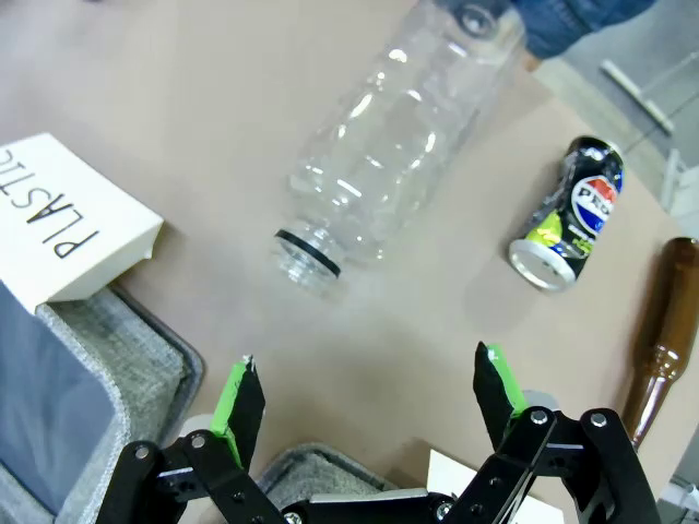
Give me the range from the camera to point (204, 157). [centimetres] Digits only.
=> 25.0
At what distance from the camera does point (79, 154) appear, in centimetres? Digits only.
=> 23.9
Can you tell me which is farther away, point (648, 60) or point (409, 419)?
=> point (648, 60)
I'm trying to figure out if point (522, 435) or point (178, 94) is closer to the camera. Which?
=> point (522, 435)
In this photo, does point (69, 141) lie less than 10 cm from the point the shot was taken from? (Y/N)
=> N
What's the distance between point (178, 94) and point (522, 435), in centimetres? Digits only.
=> 28.9
